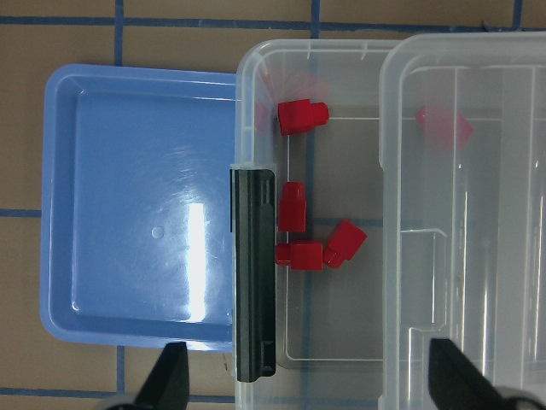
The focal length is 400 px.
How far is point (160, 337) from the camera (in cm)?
47.2
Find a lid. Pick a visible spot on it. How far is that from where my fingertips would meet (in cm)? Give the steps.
Where the fingertips would meet: pixel (305, 348), depth ≈ 16.0 cm
Lid: pixel (139, 138), depth ≈ 48.0 cm
Forward = object depth - fingertip depth = 48.0 - 16.0 = 32.0 cm
Right of the fingertips ≈ -17.7 cm
Down from the fingertips ≈ -14.0 cm
Distance = √(forward² + right² + down²) = √(32.0² + (-17.7)² + (-14.0)²) = 39.2 cm
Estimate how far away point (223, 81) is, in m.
0.448
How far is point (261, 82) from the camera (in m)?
0.333
